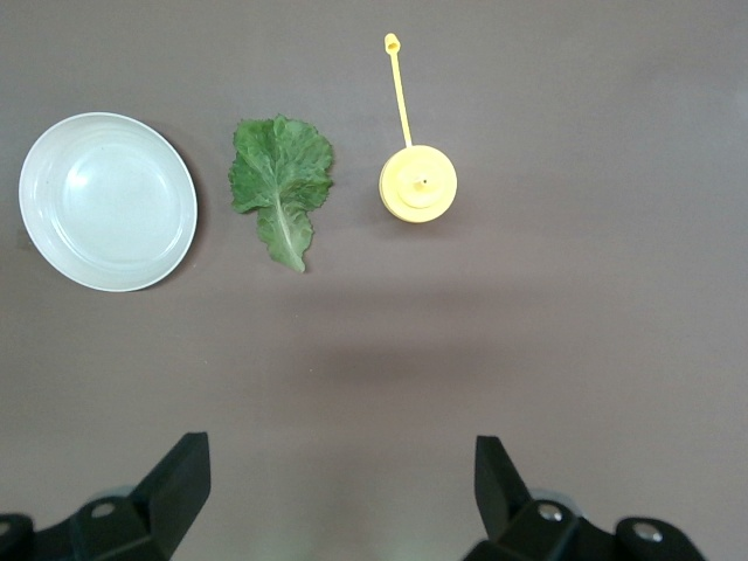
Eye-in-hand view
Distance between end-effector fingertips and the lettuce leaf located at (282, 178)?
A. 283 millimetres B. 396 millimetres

B

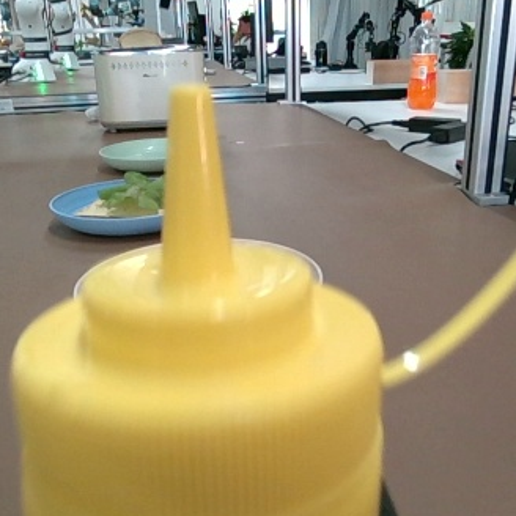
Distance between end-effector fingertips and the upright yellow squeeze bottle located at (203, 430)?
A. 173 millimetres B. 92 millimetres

B

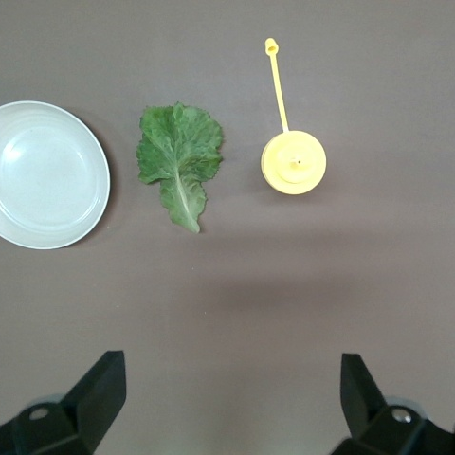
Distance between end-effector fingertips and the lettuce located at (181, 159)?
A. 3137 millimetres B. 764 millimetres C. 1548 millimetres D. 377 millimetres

D

